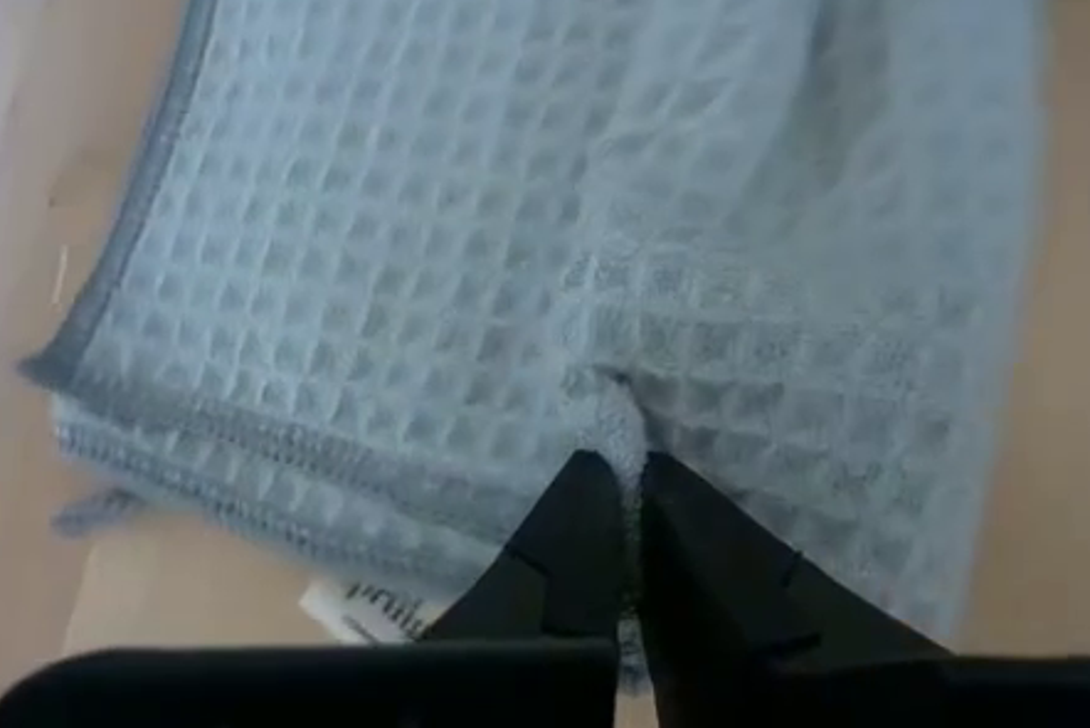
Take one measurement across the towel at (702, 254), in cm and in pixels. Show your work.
True size ≈ 15.8 cm
Edge pixels: (119, 217), (1022, 275)
Apparent size = √((1022 − 119)² + (275 − 217)²) = 905 px
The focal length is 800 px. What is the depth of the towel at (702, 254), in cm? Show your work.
Depth = focal length × true size / apparent size = 800 × 15.8 / 905 = 14.0 cm
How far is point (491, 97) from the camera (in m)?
0.141
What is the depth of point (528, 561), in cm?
7.4
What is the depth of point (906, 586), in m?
0.111
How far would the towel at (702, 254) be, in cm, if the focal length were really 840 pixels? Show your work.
Depth = focal length × true size / apparent size = 840 × 15.8 / 905 = 14.7 cm
